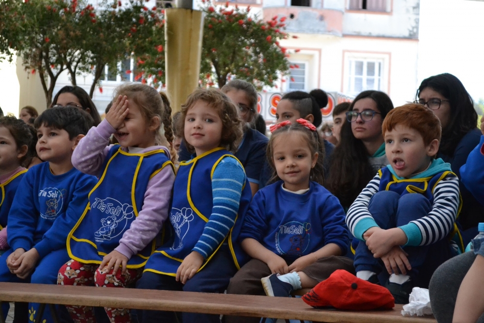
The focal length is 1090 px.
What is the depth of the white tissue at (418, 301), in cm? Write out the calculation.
Edge pixels: (401, 311), (432, 311)
Actual span ≈ 12.3 cm
Span in the image = 432 − 401 = 31 px
Distance = focal length × actual span ÷ span in the image = 1090 × 12.3 ÷ 31 = 432.5 cm
